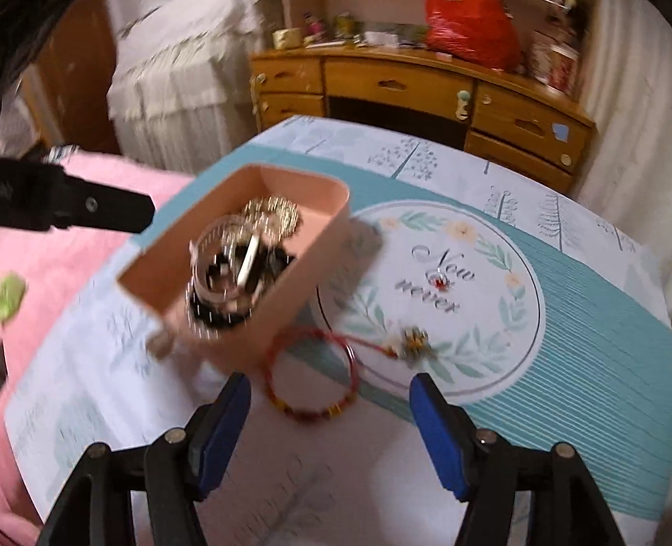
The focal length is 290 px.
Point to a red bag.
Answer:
(467,25)

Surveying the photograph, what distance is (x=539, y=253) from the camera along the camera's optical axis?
0.801ft

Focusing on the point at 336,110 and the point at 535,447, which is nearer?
the point at 535,447

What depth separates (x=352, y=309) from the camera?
8.40 inches

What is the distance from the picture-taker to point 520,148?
2.145 ft

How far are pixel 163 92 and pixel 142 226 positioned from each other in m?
1.571

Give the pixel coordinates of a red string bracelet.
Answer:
(312,414)

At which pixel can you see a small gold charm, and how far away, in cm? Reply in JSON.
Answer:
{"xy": [415, 344], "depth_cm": 17.8}

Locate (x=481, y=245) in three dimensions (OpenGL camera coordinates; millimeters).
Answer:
(137, 28, -251)

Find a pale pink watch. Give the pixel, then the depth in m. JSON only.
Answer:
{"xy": [248, 263], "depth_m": 0.198}

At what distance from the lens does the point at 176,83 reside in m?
1.023

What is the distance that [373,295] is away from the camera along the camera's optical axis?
0.220 m

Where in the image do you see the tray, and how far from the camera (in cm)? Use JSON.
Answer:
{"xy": [310, 187], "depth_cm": 26.3}

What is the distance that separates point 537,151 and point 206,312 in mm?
866

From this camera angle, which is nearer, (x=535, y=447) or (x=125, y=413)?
(x=535, y=447)

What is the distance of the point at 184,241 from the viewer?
235mm

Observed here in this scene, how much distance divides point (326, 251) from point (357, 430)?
128mm

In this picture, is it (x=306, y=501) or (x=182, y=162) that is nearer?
(x=306, y=501)

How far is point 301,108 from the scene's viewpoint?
97.2 centimetres

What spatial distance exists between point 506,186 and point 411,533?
374 millimetres

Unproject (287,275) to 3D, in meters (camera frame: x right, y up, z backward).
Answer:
(-0.030, -0.001, -0.176)

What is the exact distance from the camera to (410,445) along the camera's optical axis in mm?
148
